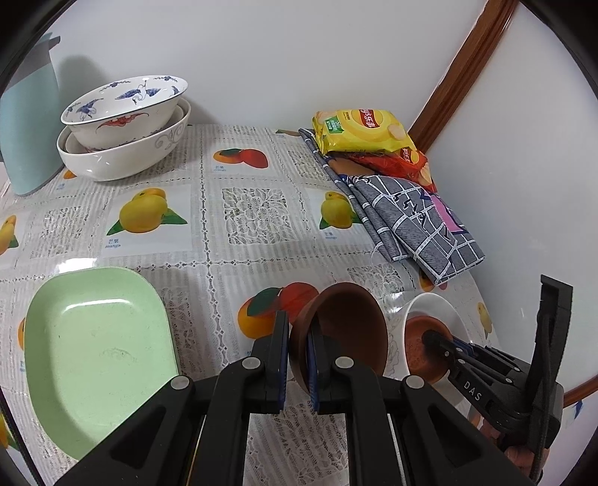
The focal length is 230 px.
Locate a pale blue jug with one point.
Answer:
(26, 131)

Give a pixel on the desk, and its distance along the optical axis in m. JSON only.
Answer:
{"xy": [246, 209], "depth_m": 0.256}

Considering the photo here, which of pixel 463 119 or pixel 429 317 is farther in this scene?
pixel 463 119

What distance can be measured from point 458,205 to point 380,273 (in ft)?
1.365

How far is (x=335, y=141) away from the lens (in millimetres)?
344

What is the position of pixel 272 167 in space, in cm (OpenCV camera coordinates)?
(-3.3, -13.7, 32.0)

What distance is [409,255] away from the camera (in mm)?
286

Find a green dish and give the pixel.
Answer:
[97, 359]

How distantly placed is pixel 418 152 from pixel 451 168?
0.168 meters

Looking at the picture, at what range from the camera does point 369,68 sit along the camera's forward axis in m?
0.340

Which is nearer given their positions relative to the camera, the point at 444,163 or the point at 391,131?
the point at 391,131

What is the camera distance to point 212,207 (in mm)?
240

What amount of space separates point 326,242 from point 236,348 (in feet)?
0.530

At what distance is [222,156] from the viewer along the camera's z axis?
29.8cm

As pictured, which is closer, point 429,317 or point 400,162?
point 429,317

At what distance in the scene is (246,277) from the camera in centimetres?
21.1

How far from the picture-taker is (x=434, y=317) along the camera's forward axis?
21.2cm

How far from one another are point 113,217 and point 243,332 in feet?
0.603

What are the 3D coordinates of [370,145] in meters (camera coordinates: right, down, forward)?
(0.130, -0.199, 0.347)

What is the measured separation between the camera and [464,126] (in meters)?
0.403
